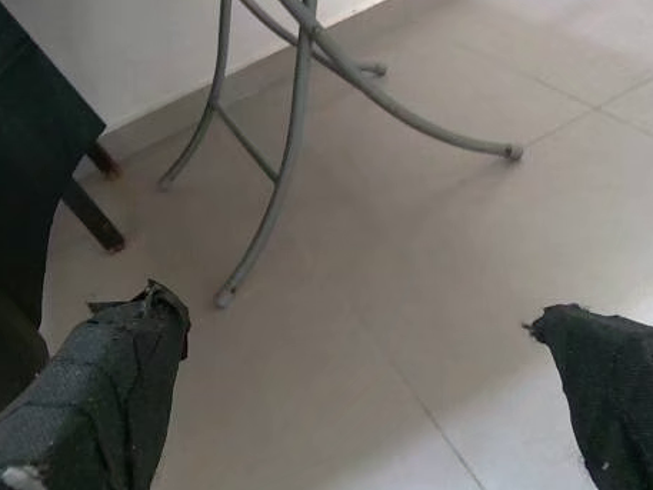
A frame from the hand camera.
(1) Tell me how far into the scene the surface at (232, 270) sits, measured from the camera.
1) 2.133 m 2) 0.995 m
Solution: 2
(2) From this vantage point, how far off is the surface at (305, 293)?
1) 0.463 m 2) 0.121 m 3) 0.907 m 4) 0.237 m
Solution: 3
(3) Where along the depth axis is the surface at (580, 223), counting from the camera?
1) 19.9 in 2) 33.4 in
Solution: 2
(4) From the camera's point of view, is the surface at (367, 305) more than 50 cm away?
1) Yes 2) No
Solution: 1
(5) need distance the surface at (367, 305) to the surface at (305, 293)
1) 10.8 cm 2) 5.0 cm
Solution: 1
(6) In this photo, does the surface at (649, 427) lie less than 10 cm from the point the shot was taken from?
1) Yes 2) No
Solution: 1
